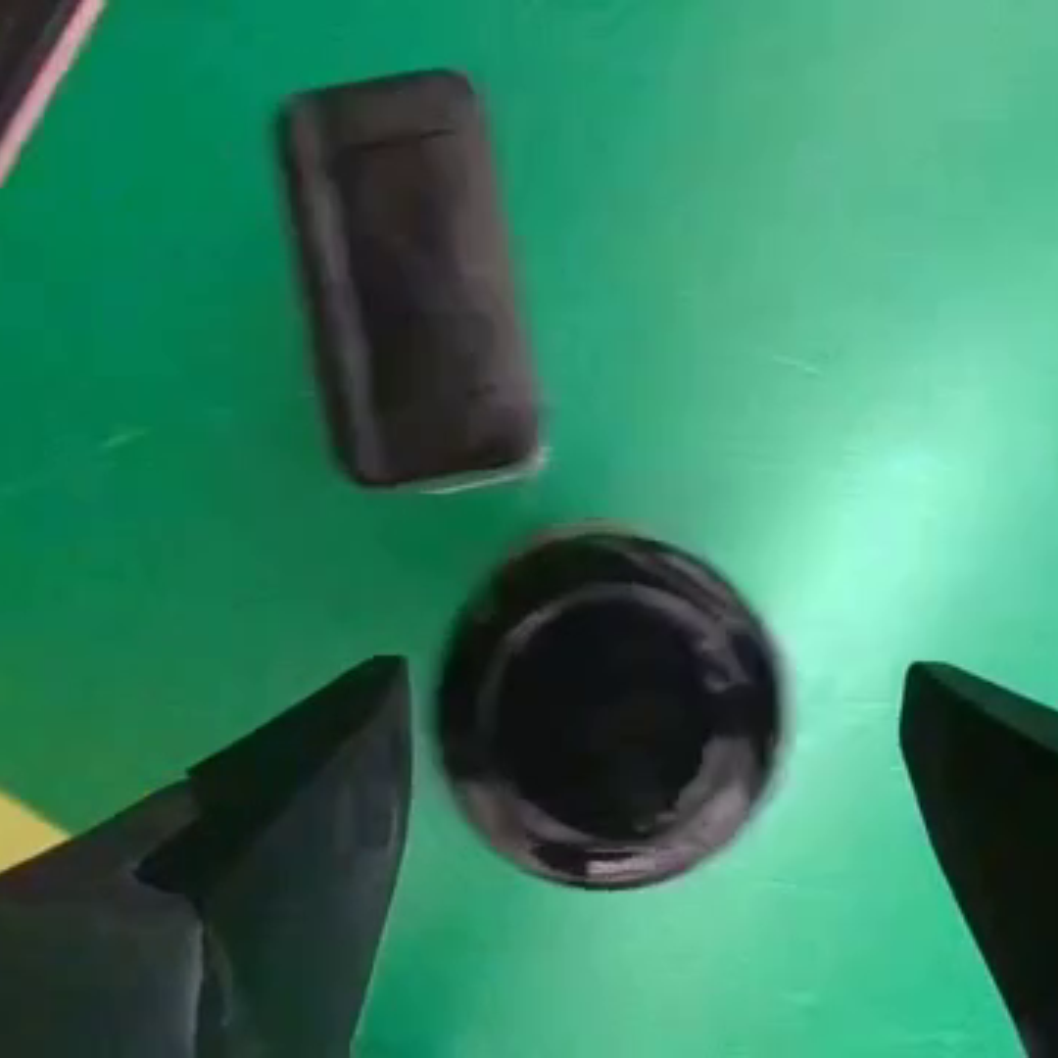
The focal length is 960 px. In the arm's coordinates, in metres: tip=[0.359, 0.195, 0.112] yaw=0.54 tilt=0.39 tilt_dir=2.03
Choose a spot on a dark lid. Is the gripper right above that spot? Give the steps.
Dark lid: at (606, 706)
Spot straight below the gripper: (657, 690)
Gap right in the image ≈ -0.007 m
Gap up in the image ≈ -0.002 m
Image right, in the arm's axes = (cos(yaw), sin(yaw)) = (cos(0.54), sin(0.54)) = (0.858, 0.514)
Image up, in the arm's axes = (-sin(yaw), cos(yaw)) = (-0.514, 0.858)
Move = gap right * image right + gap up * image up = -0.007 * (0.858, 0.514) + (-0.002) * (-0.514, 0.858) = (-0.005, -0.005) m
Goal = tip + move = (0.359, 0.195) + (-0.005, -0.005) = (0.354, 0.190) m
Distance to move = sqrt((-0.005)^2 + (-0.005)^2) = 0.007 m
Lined up (within 0.02 m)? 0.007 < 0.02, so yes
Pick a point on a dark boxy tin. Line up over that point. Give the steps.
Dark boxy tin: at (409, 280)
Spot straight below the gripper: (657, 690)
Gap right in the image ≈ -0.033 m
Gap up in the image ≈ 0.056 m
Image right, in the arm's axes = (cos(yaw), sin(yaw)) = (cos(0.54), sin(0.54)) = (0.858, 0.514)
Image up, in the arm's axes = (-sin(yaw), cos(yaw)) = (-0.514, 0.858)
Move = gap right * image right + gap up * image up = -0.033 * (0.858, 0.514) + 0.056 * (-0.514, 0.858) = (-0.057, 0.031) m
Goal = tip + move = (0.359, 0.195) + (-0.057, 0.031) = (0.302, 0.226) m
Distance to move = sqrt((-0.057)^2 + 0.031^2) = 0.065 m
Lined up before the move (within 0.02 m)? 0.065 >= 0.02, so no
